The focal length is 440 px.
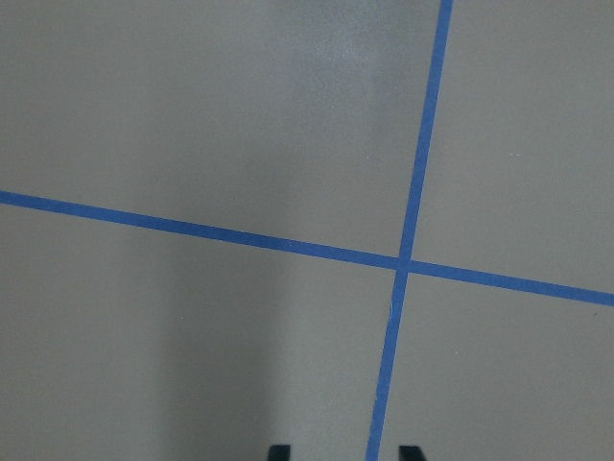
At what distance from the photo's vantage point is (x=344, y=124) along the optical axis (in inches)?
14.51

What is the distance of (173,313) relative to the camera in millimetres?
365

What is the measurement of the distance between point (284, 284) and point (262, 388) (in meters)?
0.09

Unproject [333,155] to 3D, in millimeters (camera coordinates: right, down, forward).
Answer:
(22, -61, 368)

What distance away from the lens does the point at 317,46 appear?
36.9 cm

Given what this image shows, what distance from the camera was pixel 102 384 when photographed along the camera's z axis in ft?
1.19

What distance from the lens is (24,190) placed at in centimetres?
36.4

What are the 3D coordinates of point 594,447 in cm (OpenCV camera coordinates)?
(24.1, 18.3, 36.9)

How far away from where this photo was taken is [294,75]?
0.37 m

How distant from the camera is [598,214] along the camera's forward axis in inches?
14.60

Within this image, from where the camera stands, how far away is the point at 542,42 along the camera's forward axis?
0.37 meters

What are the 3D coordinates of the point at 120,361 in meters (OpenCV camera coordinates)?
(-0.154, 0.109, 0.364)

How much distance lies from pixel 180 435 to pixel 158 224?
0.573 ft

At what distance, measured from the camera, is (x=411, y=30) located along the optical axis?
1.215ft

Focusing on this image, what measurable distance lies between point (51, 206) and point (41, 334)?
0.348 feet

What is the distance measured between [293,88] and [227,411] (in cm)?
27.2

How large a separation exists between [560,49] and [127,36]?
36.3 cm

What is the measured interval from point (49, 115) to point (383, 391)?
35.8cm
